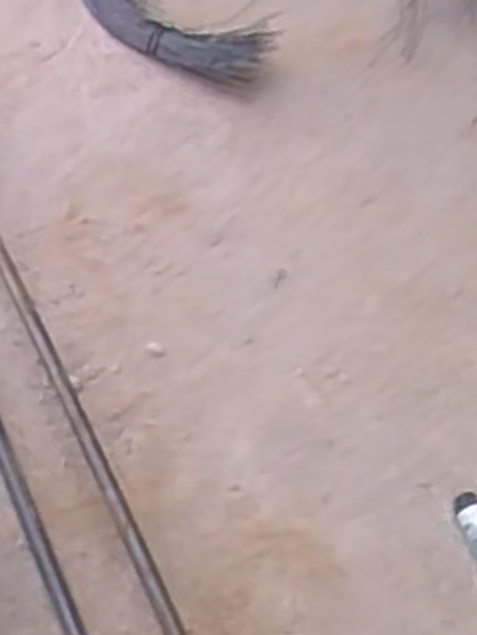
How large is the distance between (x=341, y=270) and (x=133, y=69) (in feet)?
0.751

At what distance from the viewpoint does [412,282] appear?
64.2 cm

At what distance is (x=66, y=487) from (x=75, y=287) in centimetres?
13.6

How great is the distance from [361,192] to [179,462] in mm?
226

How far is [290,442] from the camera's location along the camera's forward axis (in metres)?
0.577

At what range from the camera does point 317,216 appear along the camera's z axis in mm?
678

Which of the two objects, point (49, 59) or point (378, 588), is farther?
point (49, 59)

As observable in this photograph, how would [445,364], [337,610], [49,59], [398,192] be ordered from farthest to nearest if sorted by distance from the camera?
[49,59] → [398,192] → [445,364] → [337,610]

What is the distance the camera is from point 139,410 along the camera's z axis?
586mm

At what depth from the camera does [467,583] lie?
0.528 m

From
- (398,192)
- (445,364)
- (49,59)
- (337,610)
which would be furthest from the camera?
(49,59)

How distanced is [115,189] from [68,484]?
21.6 centimetres

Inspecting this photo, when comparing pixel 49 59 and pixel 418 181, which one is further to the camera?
pixel 49 59

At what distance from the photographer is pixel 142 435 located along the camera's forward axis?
577 millimetres

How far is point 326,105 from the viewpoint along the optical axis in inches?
29.02

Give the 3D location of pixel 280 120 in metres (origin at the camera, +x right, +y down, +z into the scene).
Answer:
(0.028, -0.132, 0.725)

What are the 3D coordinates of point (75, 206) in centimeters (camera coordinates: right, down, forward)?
(-10.4, -7.1, 68.0)

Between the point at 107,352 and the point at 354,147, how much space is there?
0.228 meters

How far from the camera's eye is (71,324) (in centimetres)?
62.3

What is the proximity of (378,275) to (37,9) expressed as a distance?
350 millimetres

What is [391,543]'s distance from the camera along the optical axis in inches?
21.27

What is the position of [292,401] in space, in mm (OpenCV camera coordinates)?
(29, 46, 594)

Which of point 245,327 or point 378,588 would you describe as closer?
point 378,588
